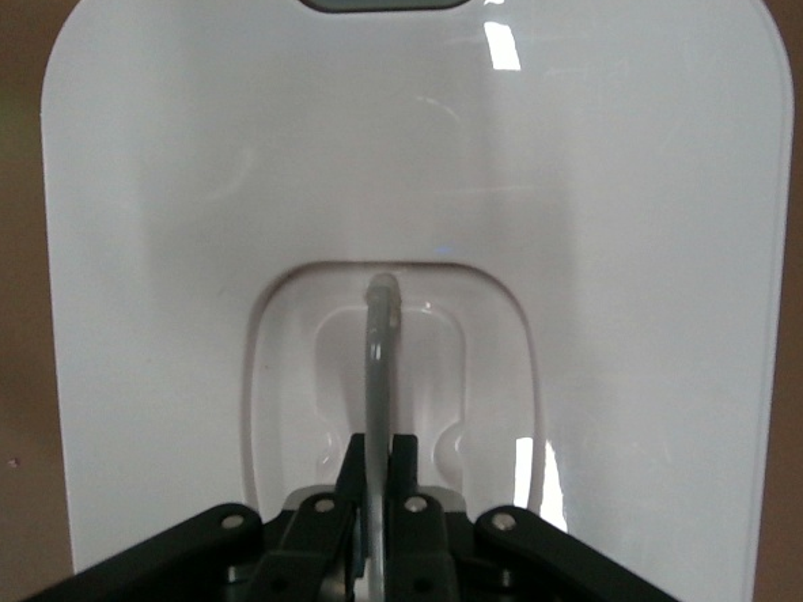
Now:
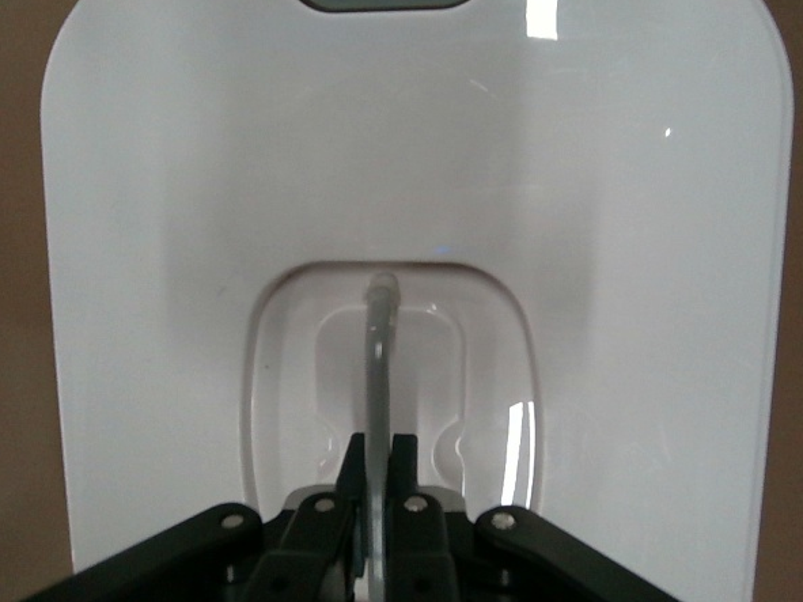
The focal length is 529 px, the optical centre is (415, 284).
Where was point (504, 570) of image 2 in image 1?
on the gripper
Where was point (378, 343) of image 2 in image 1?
moved
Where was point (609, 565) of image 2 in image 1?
on the gripper
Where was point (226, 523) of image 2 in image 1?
on the gripper
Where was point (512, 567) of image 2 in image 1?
on the gripper
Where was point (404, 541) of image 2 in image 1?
on the gripper
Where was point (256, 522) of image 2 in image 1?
on the gripper
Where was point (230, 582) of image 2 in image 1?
on the gripper
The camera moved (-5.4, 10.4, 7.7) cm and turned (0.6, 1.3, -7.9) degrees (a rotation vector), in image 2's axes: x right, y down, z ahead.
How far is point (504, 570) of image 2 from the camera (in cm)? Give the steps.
Same point in image 1: it moves with the camera, so can't triangulate
Estimated depth ≈ 10.3 cm
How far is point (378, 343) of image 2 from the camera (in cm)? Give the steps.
Same point in image 1: it moved, so can't triangulate
Estimated depth ≈ 15.3 cm
